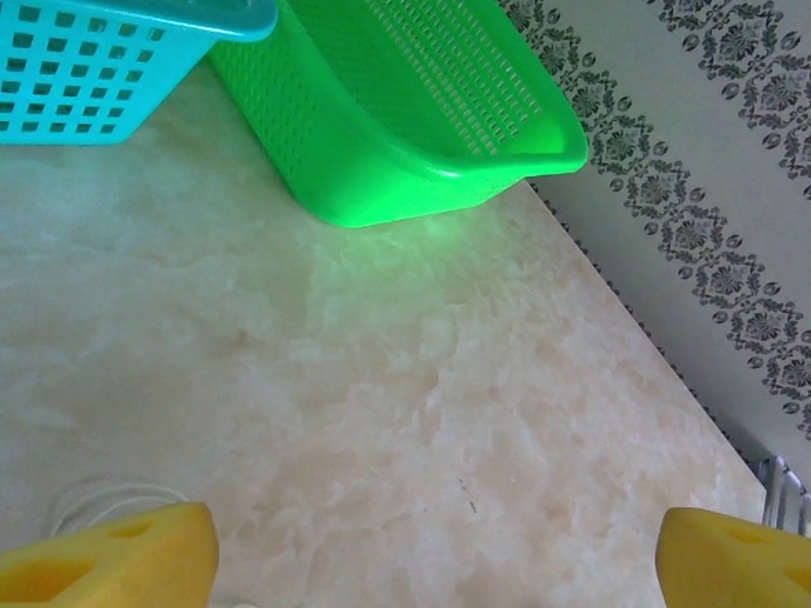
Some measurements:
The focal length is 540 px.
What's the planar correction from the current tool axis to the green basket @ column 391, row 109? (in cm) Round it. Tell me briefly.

Move 4 cm to the left and 4 cm up.

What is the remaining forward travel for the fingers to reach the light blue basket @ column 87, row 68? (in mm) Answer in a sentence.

The fingertips would draw level with the light blue basket @ column 87, row 68 after a forward move of 169 mm.

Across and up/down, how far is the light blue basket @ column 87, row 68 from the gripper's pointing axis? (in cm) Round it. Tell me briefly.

You'd move 14 cm to the left and 7 cm up.

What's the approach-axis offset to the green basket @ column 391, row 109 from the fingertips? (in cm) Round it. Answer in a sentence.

The approach-axis offset between the TCP and the green basket @ column 391, row 109 is 42 cm.

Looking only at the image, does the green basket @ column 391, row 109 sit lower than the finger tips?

No.

